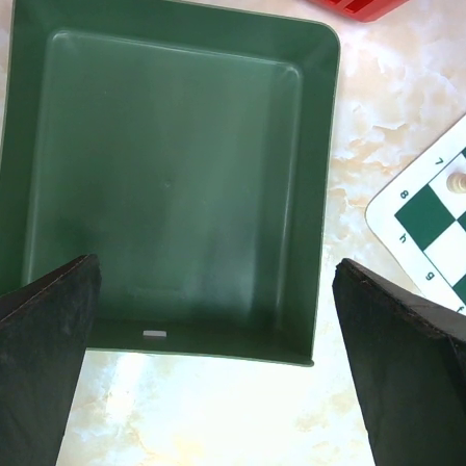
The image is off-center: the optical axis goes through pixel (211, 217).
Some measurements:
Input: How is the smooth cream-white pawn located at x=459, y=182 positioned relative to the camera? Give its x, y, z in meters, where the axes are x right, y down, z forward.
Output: (0.186, -0.026, 0.302)
